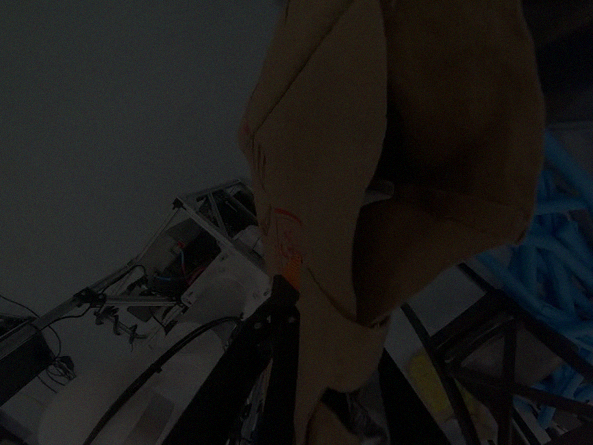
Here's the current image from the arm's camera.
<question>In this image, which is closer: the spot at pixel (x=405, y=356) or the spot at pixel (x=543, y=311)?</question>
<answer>That would be the spot at pixel (x=543, y=311).</answer>
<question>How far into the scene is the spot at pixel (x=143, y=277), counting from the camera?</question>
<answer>I'd say 677 mm.</answer>
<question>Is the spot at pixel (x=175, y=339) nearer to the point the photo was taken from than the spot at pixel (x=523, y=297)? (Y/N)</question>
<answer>Y.</answer>
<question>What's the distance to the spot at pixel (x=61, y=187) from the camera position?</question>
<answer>1140 mm or so.</answer>
